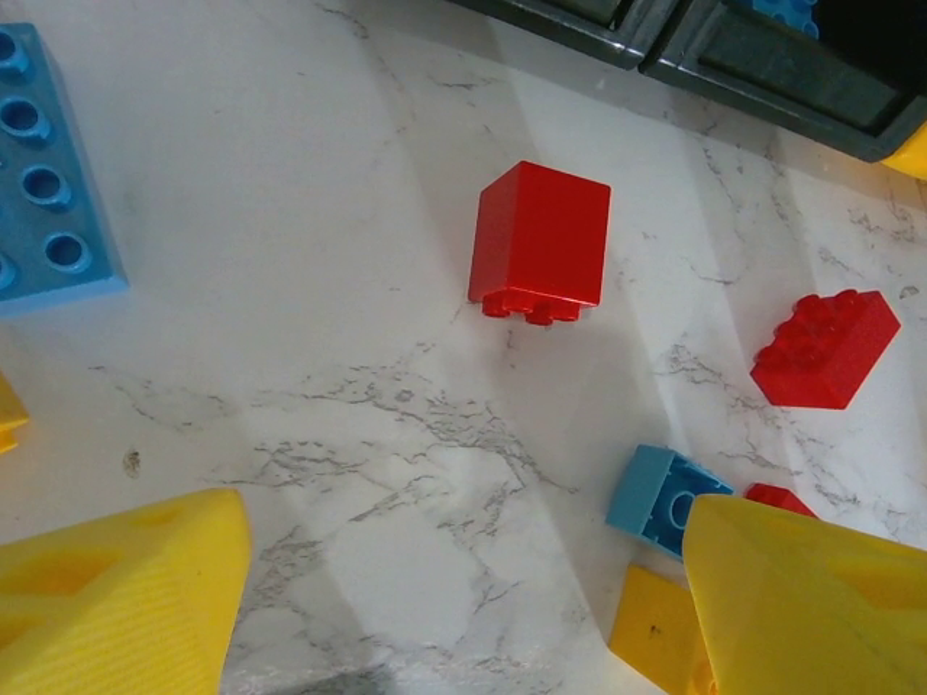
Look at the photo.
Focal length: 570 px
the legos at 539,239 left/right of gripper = right
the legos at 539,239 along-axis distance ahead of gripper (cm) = 9
